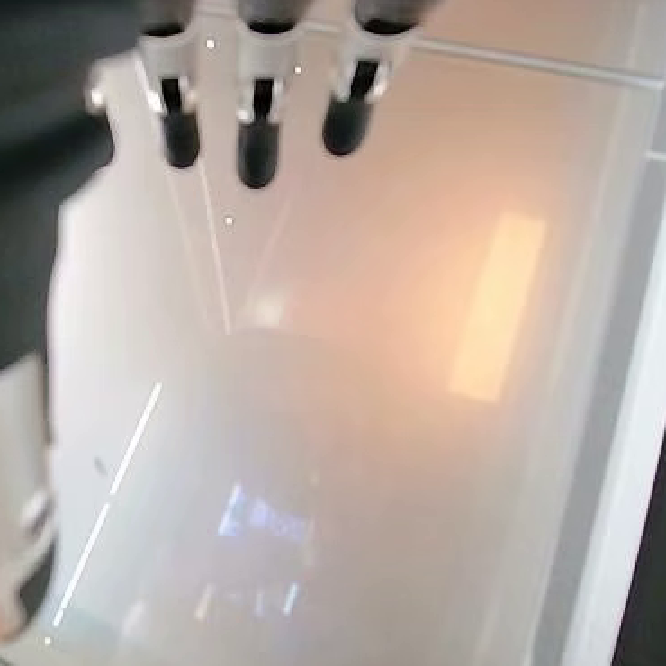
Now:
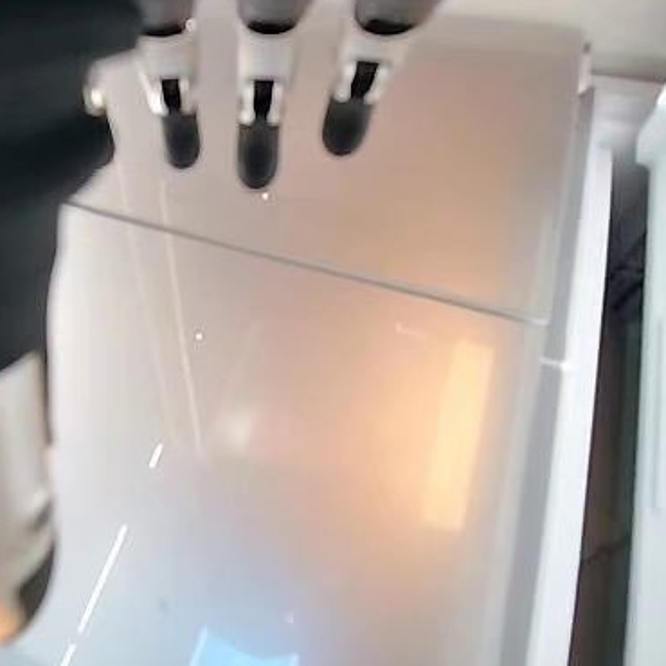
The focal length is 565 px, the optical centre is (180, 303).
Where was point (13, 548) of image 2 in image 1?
on the gripper
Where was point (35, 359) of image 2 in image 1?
on the gripper
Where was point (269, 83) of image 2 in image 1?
on the gripper
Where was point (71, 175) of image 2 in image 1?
on the gripper
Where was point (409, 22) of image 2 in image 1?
on the gripper
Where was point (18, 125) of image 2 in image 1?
on the gripper
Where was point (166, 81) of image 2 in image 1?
on the gripper
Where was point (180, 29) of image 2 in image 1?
on the gripper
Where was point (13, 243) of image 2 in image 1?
on the gripper
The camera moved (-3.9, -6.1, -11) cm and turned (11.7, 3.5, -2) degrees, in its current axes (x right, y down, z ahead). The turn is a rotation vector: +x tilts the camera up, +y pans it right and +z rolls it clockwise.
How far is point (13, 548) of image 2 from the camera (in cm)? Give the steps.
In image 1: it moves with the camera, so can't triangulate
Depth by eye ≈ 8.8 cm
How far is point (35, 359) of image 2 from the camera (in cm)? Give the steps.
In image 1: it moves with the camera, so can't triangulate
Depth by eye ≈ 8.0 cm
